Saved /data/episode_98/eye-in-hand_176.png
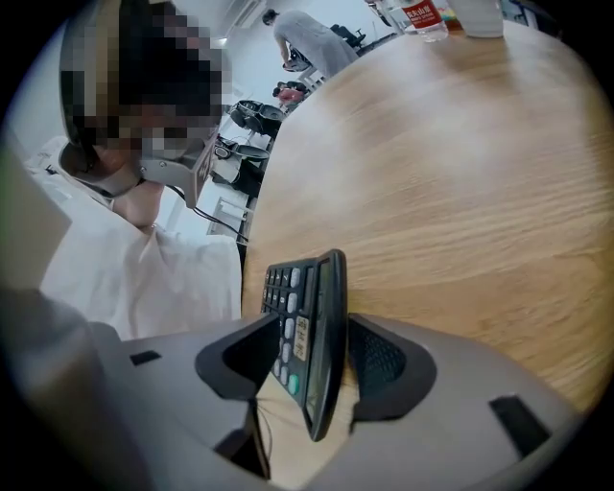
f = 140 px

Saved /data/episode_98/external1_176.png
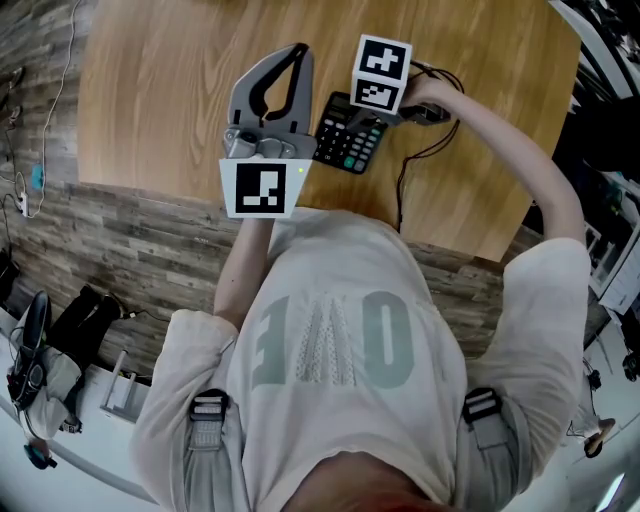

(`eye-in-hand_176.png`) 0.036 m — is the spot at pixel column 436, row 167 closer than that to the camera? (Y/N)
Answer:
N
